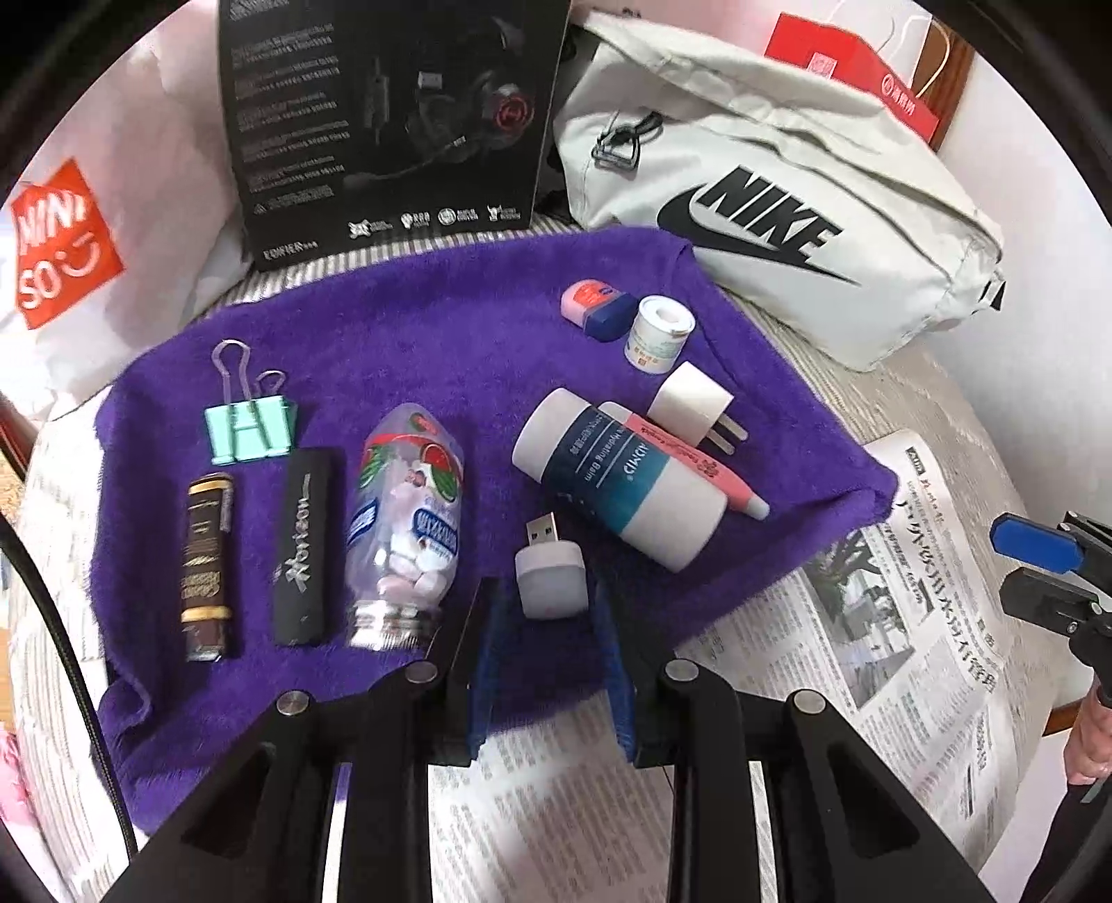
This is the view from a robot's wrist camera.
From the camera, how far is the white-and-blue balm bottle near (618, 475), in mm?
143 mm
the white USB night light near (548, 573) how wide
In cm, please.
2.2 cm
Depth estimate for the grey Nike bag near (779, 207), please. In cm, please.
20.6 cm
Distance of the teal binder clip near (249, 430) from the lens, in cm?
15.2 cm
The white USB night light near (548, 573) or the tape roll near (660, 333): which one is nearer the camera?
The white USB night light
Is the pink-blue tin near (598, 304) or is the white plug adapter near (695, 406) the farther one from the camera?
The pink-blue tin
